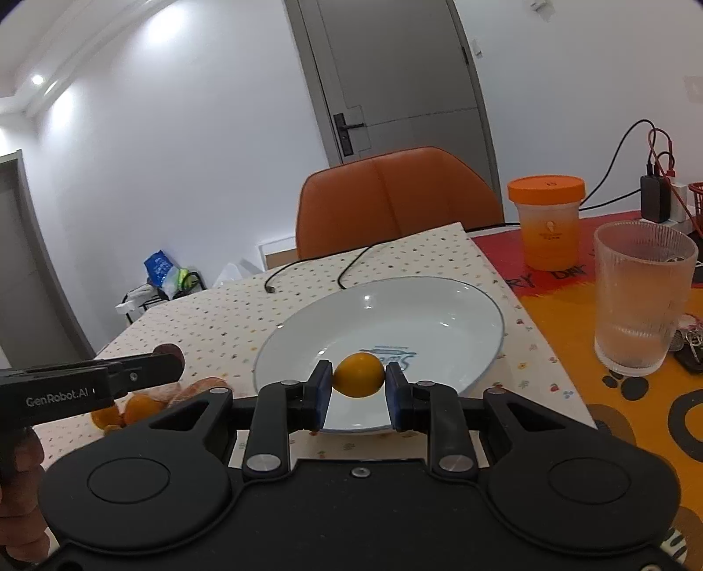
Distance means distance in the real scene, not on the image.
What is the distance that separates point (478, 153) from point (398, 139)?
1.429 ft

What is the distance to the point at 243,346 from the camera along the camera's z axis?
37.4 centimetres

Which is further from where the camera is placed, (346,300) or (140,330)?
(140,330)

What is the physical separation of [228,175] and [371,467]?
1923mm

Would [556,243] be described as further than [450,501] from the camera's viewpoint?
Yes

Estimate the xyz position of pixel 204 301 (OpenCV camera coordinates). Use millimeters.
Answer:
(-299, 21, 575)

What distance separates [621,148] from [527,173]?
675mm

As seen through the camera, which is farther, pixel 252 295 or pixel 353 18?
pixel 353 18

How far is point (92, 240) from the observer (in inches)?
72.54

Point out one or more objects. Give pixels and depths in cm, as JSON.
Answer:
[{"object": "small orange fruit", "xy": [358, 376], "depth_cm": 12.8}]

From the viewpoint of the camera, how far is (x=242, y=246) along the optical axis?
1.859 meters

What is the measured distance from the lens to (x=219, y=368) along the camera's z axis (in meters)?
0.345

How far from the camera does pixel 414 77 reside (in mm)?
1429

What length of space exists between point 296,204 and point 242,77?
32.28 inches

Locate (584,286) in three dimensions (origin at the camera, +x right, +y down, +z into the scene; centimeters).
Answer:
(25.1, -0.5, 30.9)

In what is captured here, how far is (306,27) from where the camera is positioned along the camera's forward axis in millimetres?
1317

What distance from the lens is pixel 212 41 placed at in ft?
4.377

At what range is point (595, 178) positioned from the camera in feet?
2.538
